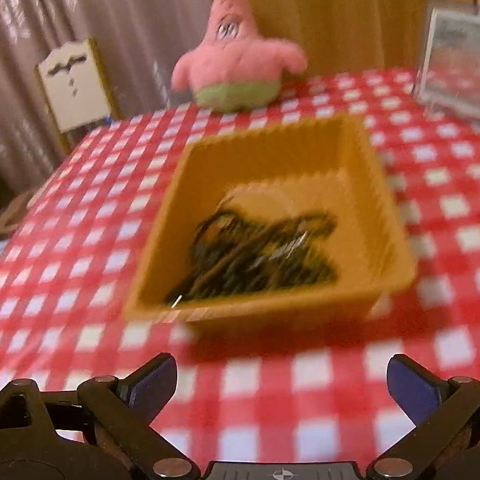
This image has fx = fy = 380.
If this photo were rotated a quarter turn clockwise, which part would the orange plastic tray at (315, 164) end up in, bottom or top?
bottom
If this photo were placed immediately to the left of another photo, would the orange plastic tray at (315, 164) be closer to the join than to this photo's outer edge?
yes
